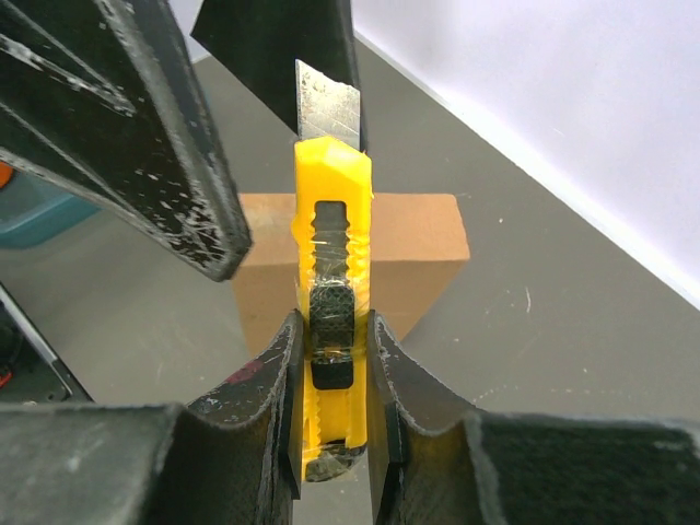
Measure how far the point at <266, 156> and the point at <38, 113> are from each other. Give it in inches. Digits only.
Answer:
23.9
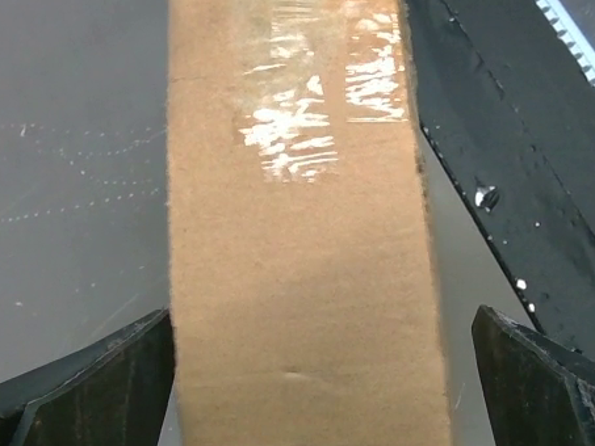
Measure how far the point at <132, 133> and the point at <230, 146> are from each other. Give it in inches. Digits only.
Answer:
14.2
